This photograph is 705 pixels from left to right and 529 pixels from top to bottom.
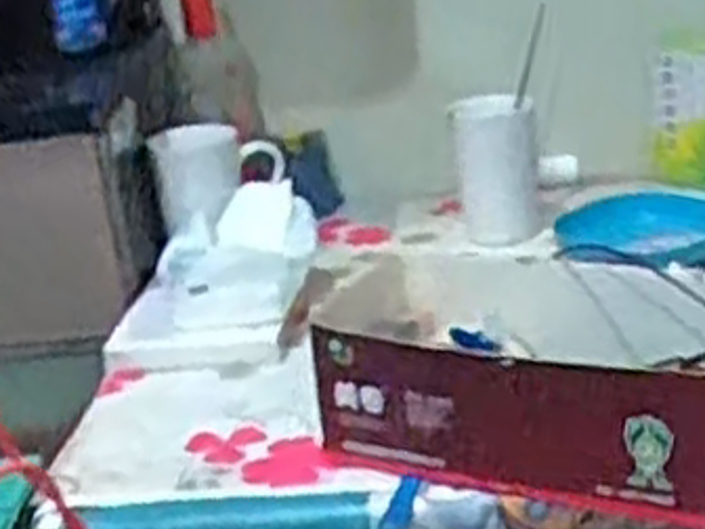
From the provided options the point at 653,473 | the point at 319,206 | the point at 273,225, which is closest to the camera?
the point at 653,473

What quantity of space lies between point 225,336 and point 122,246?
115 mm

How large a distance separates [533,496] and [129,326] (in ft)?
1.167

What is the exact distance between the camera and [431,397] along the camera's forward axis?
784 mm

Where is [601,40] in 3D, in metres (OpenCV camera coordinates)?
(0.207, -0.187, 1.129)

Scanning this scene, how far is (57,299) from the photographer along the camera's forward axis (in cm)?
104.2

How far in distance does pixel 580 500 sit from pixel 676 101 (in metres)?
0.525

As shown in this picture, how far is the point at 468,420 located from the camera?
77.6 centimetres

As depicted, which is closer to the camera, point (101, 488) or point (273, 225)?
point (101, 488)

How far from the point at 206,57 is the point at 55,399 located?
0.319 m

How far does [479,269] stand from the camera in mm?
861

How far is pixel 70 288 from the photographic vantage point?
103.8 centimetres

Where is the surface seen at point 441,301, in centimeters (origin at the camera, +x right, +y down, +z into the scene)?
(5.8, 2.4, 88.5)

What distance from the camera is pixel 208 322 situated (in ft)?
3.262

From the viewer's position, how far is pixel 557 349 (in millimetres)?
867

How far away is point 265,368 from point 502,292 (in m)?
0.203

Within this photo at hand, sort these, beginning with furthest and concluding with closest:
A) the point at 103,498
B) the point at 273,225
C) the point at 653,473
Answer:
the point at 273,225 → the point at 103,498 → the point at 653,473

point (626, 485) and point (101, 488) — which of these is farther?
point (101, 488)

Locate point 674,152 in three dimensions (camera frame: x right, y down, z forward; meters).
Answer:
(0.298, -0.104, 1.248)

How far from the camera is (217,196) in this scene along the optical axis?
1132 millimetres

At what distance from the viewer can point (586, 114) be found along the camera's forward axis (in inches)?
48.72

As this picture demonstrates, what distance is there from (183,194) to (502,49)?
1.002ft
